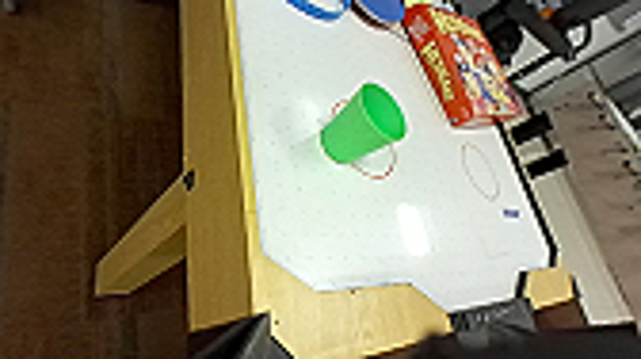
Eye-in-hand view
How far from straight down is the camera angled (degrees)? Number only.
47
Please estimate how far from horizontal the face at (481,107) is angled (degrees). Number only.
7
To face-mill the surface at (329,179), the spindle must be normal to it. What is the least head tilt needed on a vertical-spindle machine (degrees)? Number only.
0
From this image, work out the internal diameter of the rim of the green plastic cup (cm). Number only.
7.7
